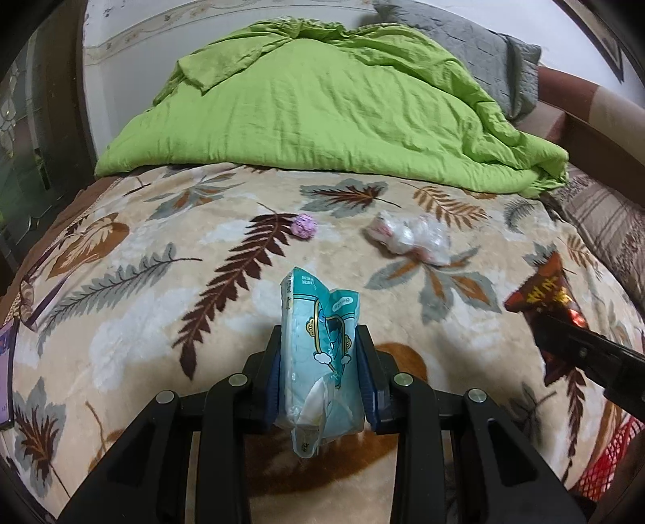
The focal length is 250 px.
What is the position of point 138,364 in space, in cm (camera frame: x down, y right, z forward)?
(7.5, -14.2, 14.3)

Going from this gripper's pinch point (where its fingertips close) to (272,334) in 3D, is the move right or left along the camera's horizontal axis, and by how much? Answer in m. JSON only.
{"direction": "left", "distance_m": 0.021}

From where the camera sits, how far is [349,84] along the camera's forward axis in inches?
17.78

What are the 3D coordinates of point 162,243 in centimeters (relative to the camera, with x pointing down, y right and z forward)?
(-3.0, -19.0, 25.1)

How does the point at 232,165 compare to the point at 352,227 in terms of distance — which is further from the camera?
the point at 232,165

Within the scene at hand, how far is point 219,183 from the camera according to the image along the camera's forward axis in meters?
0.379

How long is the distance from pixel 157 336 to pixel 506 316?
332mm

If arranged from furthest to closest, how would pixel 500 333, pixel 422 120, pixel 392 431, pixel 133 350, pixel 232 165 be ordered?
pixel 422 120 > pixel 232 165 > pixel 500 333 > pixel 133 350 > pixel 392 431

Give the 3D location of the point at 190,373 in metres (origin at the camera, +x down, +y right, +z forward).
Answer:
(0.074, -0.093, 0.148)

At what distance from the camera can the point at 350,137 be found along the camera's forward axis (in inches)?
17.39

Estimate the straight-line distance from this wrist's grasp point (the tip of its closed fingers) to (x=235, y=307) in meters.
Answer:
0.103

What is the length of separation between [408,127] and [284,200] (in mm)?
354

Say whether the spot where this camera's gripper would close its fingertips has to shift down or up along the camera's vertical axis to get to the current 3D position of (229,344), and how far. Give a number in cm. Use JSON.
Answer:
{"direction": "down", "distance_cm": 2.2}

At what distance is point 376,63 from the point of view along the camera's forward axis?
0.506 meters

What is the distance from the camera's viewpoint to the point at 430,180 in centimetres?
44.1

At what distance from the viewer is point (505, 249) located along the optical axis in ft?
0.922

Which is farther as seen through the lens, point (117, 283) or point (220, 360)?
point (117, 283)

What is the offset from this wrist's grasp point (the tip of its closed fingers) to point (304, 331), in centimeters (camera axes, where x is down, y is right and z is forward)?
(-0.9, -0.7, -3.0)

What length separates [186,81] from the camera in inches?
16.08

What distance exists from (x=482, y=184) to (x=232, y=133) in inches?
21.21

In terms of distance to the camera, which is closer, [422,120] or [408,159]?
[408,159]

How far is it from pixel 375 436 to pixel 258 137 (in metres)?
0.484

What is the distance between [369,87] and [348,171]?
0.246 meters

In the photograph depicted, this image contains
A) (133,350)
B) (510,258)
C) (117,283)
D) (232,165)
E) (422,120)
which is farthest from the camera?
(422,120)

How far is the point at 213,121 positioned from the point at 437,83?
0.593 meters

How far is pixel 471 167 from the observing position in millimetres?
447

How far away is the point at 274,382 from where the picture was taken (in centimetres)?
8.3
